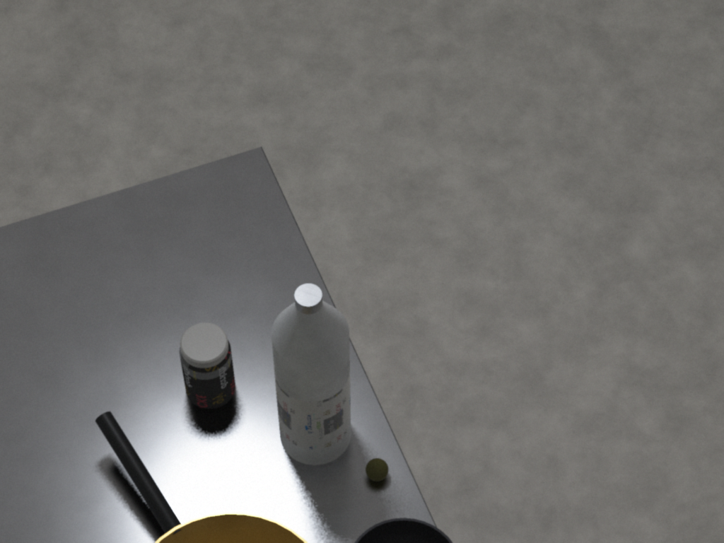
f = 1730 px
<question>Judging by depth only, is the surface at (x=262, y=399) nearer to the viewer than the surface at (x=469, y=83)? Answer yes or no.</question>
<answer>yes</answer>
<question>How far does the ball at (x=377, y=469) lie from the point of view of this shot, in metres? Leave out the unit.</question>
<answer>2.08</answer>
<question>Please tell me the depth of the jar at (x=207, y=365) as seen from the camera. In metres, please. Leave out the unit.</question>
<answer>2.07</answer>
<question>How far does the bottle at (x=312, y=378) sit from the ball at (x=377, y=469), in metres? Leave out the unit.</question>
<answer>0.20</answer>
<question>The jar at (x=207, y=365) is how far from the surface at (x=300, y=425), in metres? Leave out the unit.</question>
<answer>0.14</answer>
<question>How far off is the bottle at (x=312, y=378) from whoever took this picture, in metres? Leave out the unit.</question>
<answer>1.94</answer>
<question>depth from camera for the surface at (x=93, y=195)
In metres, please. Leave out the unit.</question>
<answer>3.19</answer>
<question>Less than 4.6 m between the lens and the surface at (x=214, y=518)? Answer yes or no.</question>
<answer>yes</answer>
